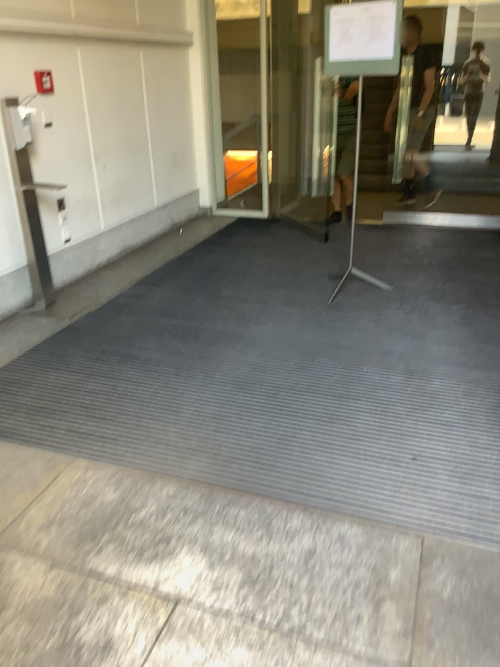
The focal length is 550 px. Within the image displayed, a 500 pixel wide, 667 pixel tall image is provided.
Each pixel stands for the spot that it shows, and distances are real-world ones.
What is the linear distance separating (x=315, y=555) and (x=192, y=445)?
0.75 m

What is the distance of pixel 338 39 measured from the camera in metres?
3.45

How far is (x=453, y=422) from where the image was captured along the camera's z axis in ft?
8.01

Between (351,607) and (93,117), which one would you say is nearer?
(351,607)

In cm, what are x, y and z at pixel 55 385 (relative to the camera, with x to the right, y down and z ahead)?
(-100, 31, 284)

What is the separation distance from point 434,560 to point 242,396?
1204mm

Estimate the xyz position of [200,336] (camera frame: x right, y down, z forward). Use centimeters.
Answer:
(-29, 6, 333)

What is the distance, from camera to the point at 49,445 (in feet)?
7.80

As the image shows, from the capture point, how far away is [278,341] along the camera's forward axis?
323cm

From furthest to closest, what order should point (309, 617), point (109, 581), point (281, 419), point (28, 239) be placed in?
point (28, 239) → point (281, 419) → point (109, 581) → point (309, 617)

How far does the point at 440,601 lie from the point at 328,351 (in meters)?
1.63

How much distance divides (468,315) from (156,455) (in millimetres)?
2201

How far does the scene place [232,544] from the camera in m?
1.84

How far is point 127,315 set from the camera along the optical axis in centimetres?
364

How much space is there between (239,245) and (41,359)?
235 cm

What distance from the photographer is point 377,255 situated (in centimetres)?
460

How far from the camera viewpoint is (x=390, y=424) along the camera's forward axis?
8.07 ft

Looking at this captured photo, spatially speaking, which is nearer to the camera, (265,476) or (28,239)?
(265,476)

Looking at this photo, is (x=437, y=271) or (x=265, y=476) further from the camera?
(x=437, y=271)

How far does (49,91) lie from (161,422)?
260cm

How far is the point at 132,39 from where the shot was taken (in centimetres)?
460

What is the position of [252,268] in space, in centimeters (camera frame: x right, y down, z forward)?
(3, -46, 441)

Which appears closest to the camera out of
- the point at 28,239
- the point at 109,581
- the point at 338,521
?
the point at 109,581
